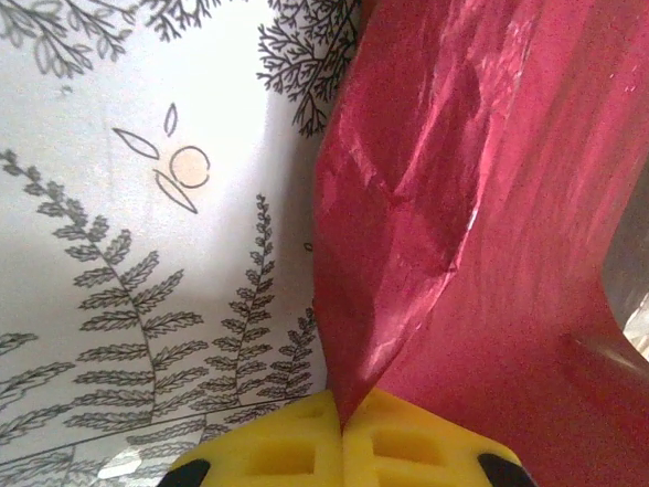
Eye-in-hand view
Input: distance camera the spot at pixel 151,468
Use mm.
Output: The camera is 87mm from the spot at pixel 151,468.
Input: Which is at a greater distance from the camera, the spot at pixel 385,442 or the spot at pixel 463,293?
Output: The spot at pixel 463,293 is the more distant one.
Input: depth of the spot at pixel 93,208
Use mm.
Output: Somewhere near 68mm.
